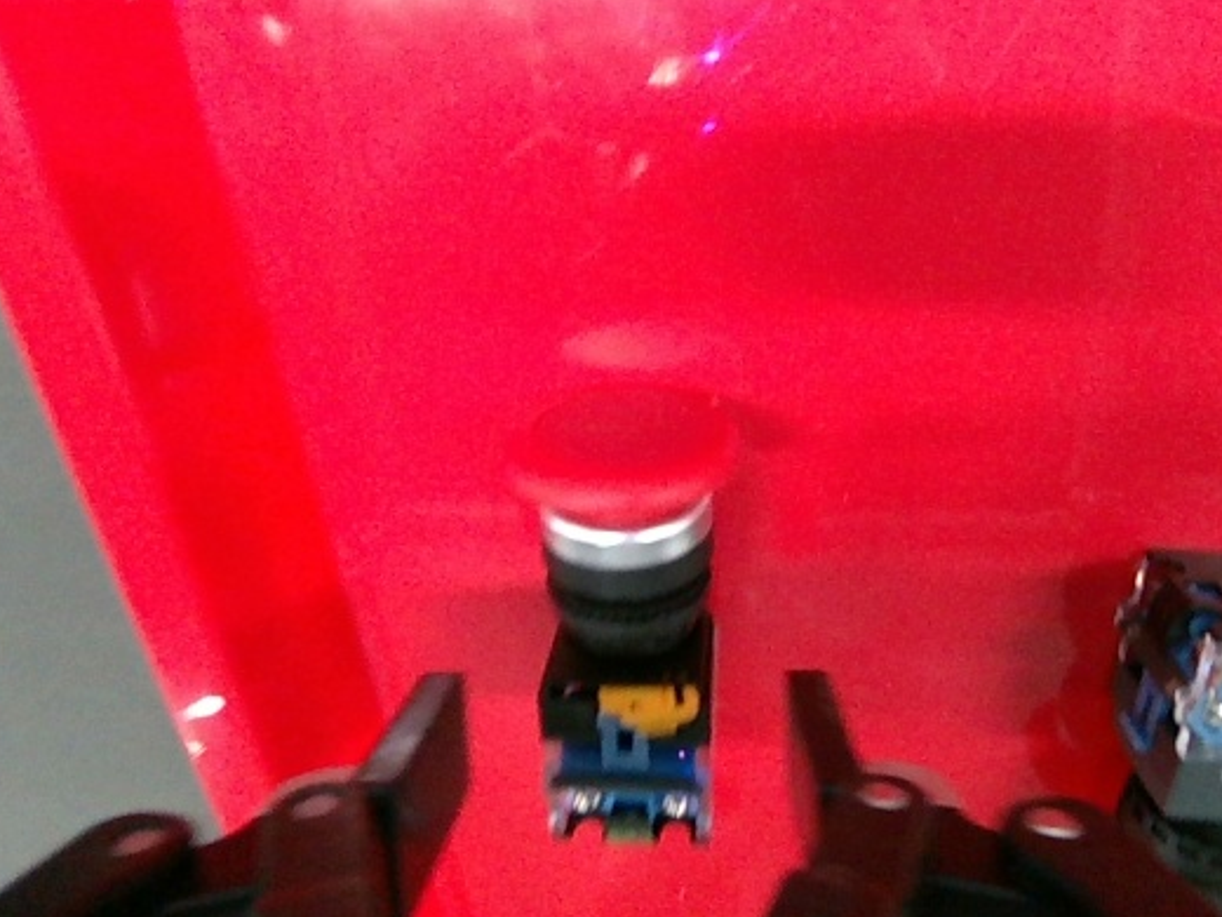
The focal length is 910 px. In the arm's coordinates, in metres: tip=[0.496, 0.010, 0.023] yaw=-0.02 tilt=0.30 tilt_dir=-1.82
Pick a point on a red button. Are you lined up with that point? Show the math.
Red button: pixel (616, 454)
Where the gripper would land: (626, 756)
Error right in the image ≈ 0.001 m
Error up in the image ≈ 0.059 m
Image right, in the arm's axes = (cos(yaw), sin(yaw)) = (cos(-0.02), sin(-0.02)) = (1.000, -0.020)
Image up, in the arm's axes = (-sin(yaw), cos(yaw)) = (0.020, 1.000)
Move = error right · image right + error up · image up = 0.001 · (1.000, -0.020) + 0.059 · (0.020, 1.000) = (0.002, 0.059) m
Goal = tip + move = (0.496, 0.010) + (0.002, 0.059) = (0.498, 0.069) m
Length of the move = √(0.002² + 0.059²) = 0.059 m
Lined up (within 0.02 m)? 0.059 ≥ 0.02, so no
